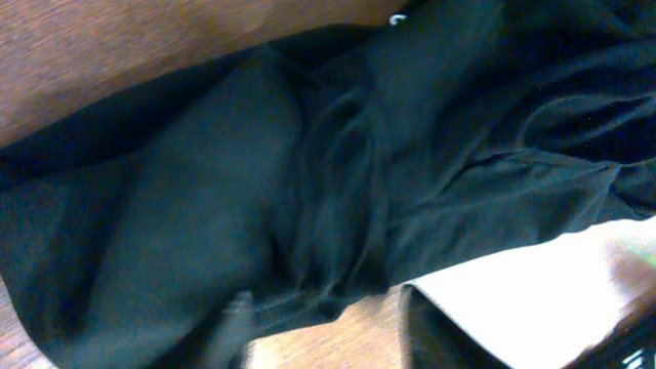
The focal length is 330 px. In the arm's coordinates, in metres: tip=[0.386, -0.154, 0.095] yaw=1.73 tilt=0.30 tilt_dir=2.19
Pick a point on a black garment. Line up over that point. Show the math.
Black garment: at (350, 158)
Where the gripper would land: (282, 197)
Gap right in the picture ≈ 0.038 m
Gap up in the picture ≈ 0.017 m
Picture right, in the arm's axes = (cos(yaw), sin(yaw)) = (cos(1.73), sin(1.73)) = (-0.159, 0.987)
Picture up, in the arm's axes = (-sin(yaw), cos(yaw)) = (-0.987, -0.159)
Move = gap right × picture right + gap up × picture up = 0.038 × (-0.159, 0.987) + 0.017 × (-0.987, -0.159) = (-0.023, 0.035) m
Goal = tip + move = (0.386, -0.154) + (-0.023, 0.035) = (0.363, -0.119) m
Distance to move = √((-0.023)² + 0.035²) = 0.042 m
Already lined up (within 0.02 m)? 0.042 ≥ 0.02, so no
